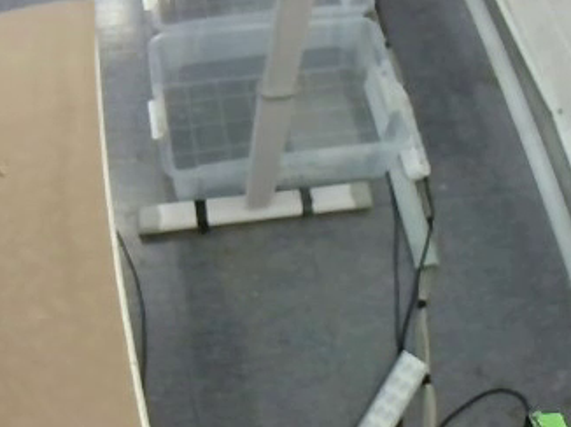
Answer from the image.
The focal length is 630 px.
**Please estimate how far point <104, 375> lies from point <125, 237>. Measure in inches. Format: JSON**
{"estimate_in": 40.1}

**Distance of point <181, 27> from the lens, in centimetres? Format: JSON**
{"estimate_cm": 138.4}

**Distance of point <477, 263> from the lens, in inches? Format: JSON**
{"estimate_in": 54.0}

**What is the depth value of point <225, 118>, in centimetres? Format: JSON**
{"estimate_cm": 147.8}

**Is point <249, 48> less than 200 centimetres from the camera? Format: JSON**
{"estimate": true}

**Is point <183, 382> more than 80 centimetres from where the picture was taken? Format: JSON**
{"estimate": true}

